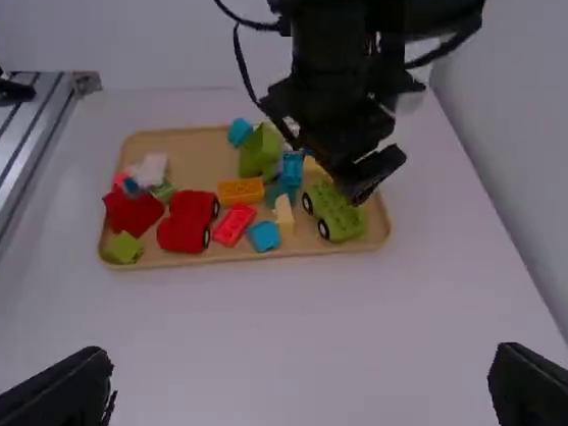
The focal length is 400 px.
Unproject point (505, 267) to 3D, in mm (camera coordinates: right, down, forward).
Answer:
(287, 71, 503)

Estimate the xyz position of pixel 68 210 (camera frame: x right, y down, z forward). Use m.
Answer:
(-0.297, -0.003, 0.562)

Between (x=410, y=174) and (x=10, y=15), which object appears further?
(x=10, y=15)

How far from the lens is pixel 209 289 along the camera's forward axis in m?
0.48

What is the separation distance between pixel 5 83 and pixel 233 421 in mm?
642

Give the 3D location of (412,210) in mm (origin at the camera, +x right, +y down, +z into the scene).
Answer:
(184, -4, 565)

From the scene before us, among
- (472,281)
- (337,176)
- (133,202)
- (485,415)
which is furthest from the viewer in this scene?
(133,202)

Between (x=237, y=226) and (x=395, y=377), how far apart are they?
0.26 metres

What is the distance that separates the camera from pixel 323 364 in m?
0.42

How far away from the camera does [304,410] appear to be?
391 mm

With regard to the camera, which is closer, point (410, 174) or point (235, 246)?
point (235, 246)

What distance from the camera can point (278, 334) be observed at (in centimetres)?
44.3

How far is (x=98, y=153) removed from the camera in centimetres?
64.2

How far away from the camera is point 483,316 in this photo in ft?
1.50

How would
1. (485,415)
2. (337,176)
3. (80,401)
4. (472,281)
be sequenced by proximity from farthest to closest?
(472,281)
(485,415)
(337,176)
(80,401)

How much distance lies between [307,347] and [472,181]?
0.37 meters

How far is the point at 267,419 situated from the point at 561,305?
37.8 centimetres

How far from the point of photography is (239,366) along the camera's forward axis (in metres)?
0.42

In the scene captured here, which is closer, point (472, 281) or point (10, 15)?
point (472, 281)

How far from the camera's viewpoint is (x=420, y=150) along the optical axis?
2.137 feet

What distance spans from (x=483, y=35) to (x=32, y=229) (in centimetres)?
72.3

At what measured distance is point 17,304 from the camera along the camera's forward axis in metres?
0.47

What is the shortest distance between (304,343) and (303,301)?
5.3 cm
